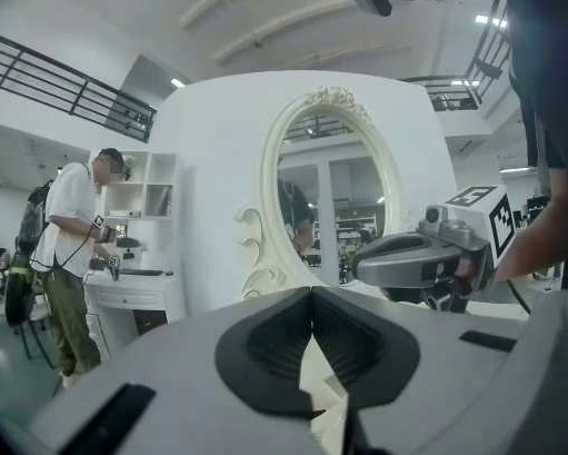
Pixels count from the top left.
Pixel (455, 160) and pixel (262, 80): distance? [feet] Roughly is fine.
Answer: It comes to 13 ft.
Estimate how far pixel (326, 65) lies from pixel (236, 80) in the physical scene. [feet] Roughly is fine.
Answer: Estimated: 13 ft.
Please tell me the depth of pixel (235, 149) as seen from the camera. [feet] Roughly is fine.
Answer: 5 ft from the camera.
